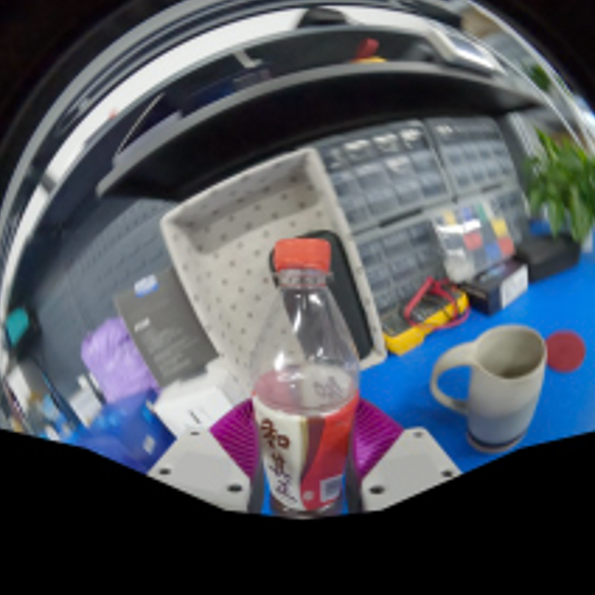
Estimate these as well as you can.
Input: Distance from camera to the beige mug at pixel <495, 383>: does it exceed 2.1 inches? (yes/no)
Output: Yes.
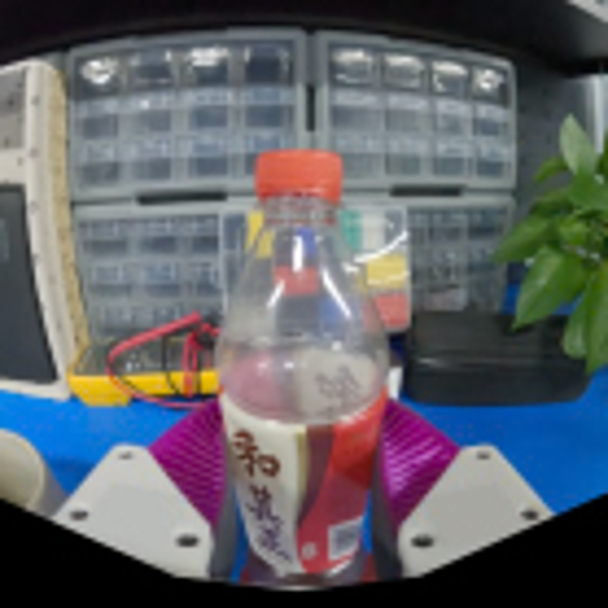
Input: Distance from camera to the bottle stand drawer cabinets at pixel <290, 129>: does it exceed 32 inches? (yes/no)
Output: No.
